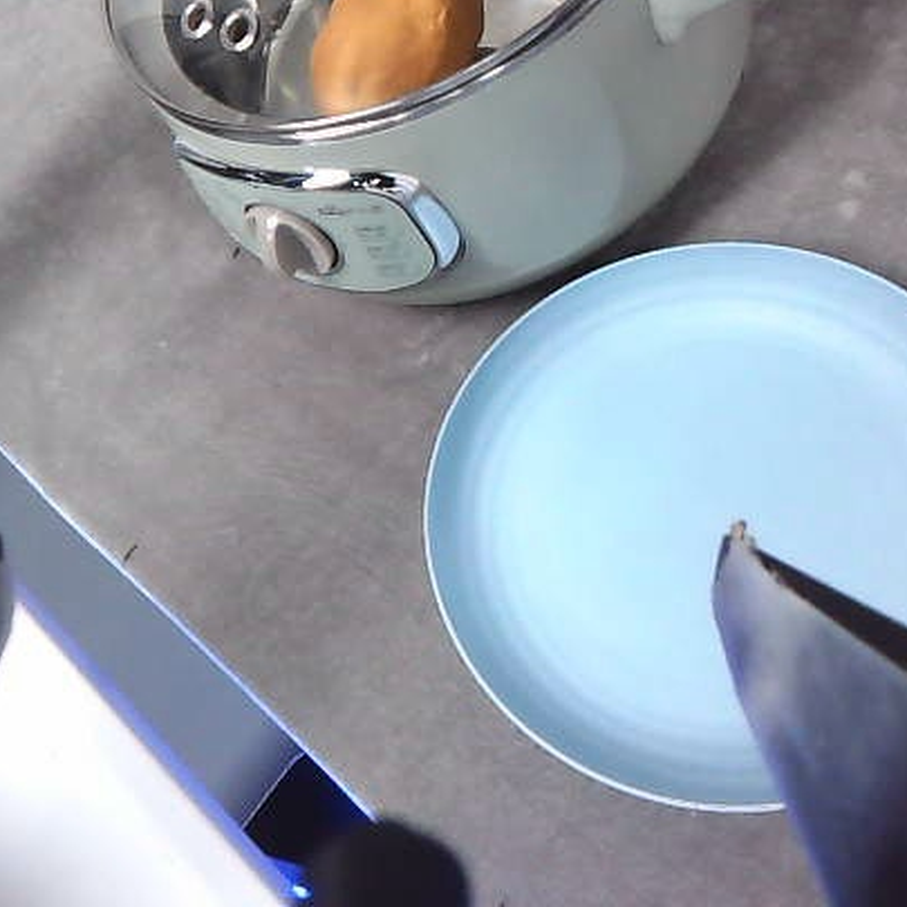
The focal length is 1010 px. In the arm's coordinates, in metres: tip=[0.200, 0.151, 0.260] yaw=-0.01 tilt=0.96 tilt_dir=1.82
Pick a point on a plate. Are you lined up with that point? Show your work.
Plate: at (695, 390)
Going straight down, the gripper lands at: (620, 816)
Error right in the image ~ 0.049 m
Error up in the image ~ 0.145 m
Image right, in the arm's axes = (cos(yaw), sin(yaw)) = (cos(-0.01), sin(-0.01)) = (1.000, -0.010)
Image up, in the arm's axes = (-sin(yaw), cos(yaw)) = (0.010, 1.000)
Move = error right * image right + error up * image up = 0.049 * (1.000, -0.010) + 0.145 * (0.010, 1.000) = (0.050, 0.145) m
Goal = tip + move = (0.200, 0.151) + (0.050, 0.145) = (0.250, 0.296) m
Length of the move = sqrt(0.050**2 + 0.145**2) = 0.153 m
Lined up (within 0.02 m)? 0.153 >= 0.02, so no
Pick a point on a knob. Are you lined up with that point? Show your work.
Knob: at (292, 245)
Going straight down, the gripper lands at: (620, 816)
Error right in the image ~ -0.088 m
Error up in the image ~ 0.194 m
Image right, in the arm's axes = (cos(yaw), sin(yaw)) = (cos(-0.01), sin(-0.01)) = (1.000, -0.010)
Image up, in the arm's axes = (-sin(yaw), cos(yaw)) = (0.010, 1.000)
Move = error right * image right + error up * image up = -0.088 * (1.000, -0.010) + 0.194 * (0.010, 1.000) = (-0.086, 0.195) m
Goal = tip + move = (0.200, 0.151) + (-0.086, 0.195) = (0.114, 0.346) m
Length of the move = sqrt((-0.086)**2 + 0.195**2) = 0.213 m
Lined up (within 0.02 m)? 0.213 >= 0.02, so no
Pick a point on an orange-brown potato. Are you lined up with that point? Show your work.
Orange-brown potato: at (406, 21)
Going straight down, the gripper lands at: (620, 816)
Error right in the image ~ -0.034 m
Error up in the image ~ 0.272 m
Image right, in the arm's axes = (cos(yaw), sin(yaw)) = (cos(-0.01), sin(-0.01)) = (1.000, -0.010)
Image up, in the arm's axes = (-sin(yaw), cos(yaw)) = (0.010, 1.000)
Move = error right * image right + error up * image up = -0.034 * (1.000, -0.010) + 0.272 * (0.010, 1.000) = (-0.031, 0.272) m
Goal = tip + move = (0.200, 0.151) + (-0.031, 0.272) = (0.169, 0.423) m
Length of the move = sqrt((-0.031)**2 + 0.272**2) = 0.274 m
Lined up (within 0.02 m)? 0.274 >= 0.02, so no
